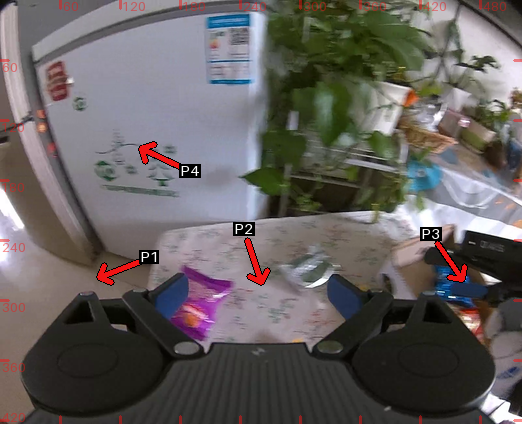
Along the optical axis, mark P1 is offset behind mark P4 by two hundred seventy-six millimetres.
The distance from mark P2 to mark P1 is six hundred thirty-three millimetres.
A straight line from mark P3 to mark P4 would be six hundred forty millimetres long.
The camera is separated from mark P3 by three hundred five millimetres.
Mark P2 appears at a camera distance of three hundred ninety-five millimetres.
